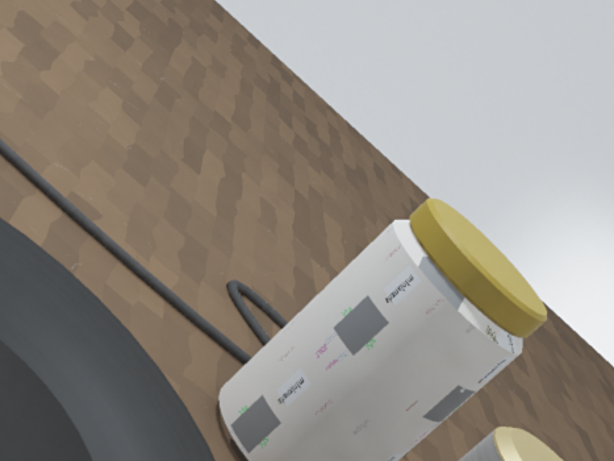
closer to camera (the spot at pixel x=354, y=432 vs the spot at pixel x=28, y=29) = The spot at pixel x=354, y=432
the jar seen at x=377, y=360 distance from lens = 52 centimetres
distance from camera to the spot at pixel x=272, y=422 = 53 centimetres
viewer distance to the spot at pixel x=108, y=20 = 97 centimetres
